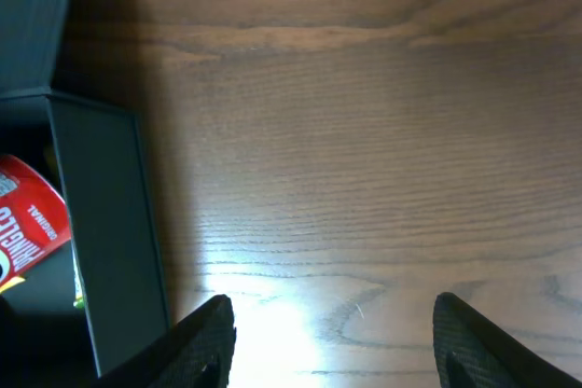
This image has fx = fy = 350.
<question>Would the red can at [28, 231] get closer to the centre if the camera's view shifted left?</question>
<answer>yes</answer>
<question>If I draw an arrow from the gripper to the red can at [28, 231], does it point right or left?</question>
<answer>left</answer>
<question>When packing items in order from the camera's right side to its left side, would the gripper be packed after the lid at [26, 22]?</question>
<answer>no</answer>
